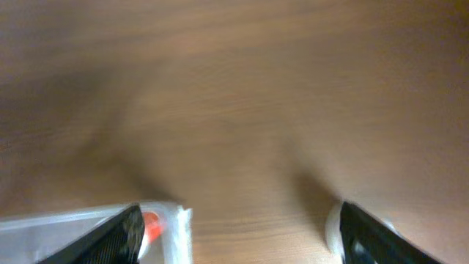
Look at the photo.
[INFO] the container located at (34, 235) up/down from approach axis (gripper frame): down 192 mm
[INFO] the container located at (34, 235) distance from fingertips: 368 mm
